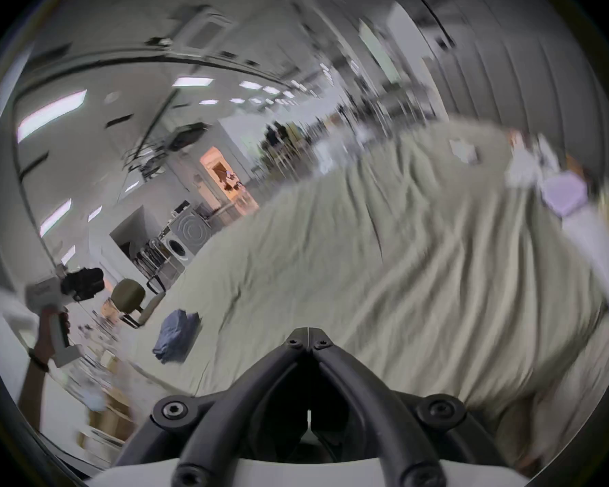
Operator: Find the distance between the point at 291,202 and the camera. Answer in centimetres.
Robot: 96 cm.
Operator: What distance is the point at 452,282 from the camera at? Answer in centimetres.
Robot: 24 cm.
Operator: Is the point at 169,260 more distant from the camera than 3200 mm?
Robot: Yes.
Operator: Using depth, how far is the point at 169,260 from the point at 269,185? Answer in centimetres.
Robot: 459 cm.
